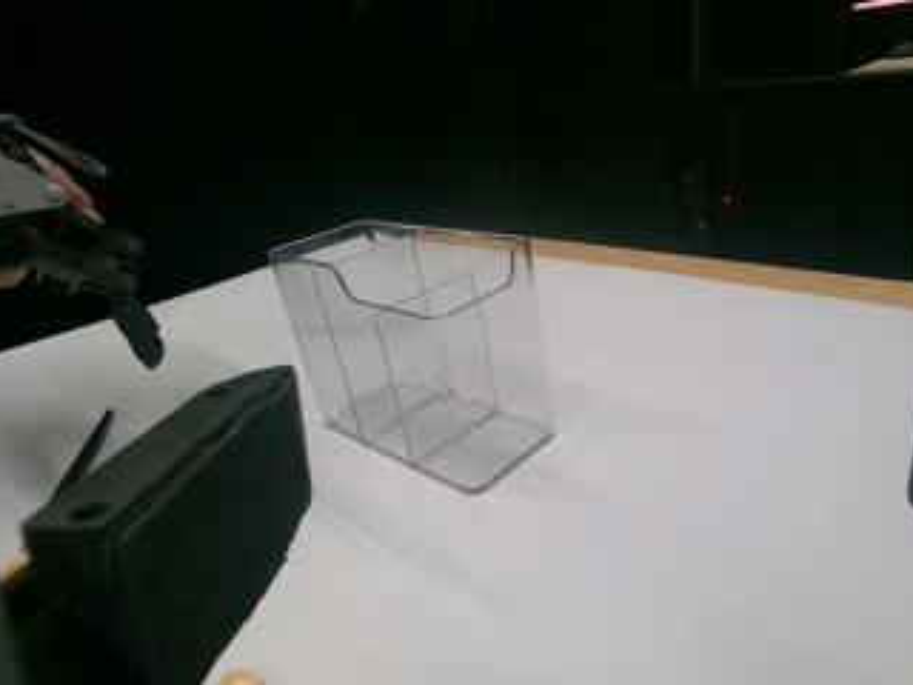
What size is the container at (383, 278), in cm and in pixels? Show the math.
Actual span ≈ 13.2 cm
Edge pixels: (395, 225), (430, 474)
Apparent span = √((430 - 395)² + (474 - 225)²) = 251 px
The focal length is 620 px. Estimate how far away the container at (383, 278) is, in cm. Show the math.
Distance = focal length × actual span / apparent span = 620 × 13.2 / 251 = 32.6 cm
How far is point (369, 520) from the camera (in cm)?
27.1
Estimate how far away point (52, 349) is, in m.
0.511
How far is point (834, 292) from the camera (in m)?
0.472
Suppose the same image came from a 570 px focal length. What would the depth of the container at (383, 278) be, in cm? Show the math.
Distance = focal length × actual span / apparent span = 570 × 13.2 / 251 = 30.0 cm
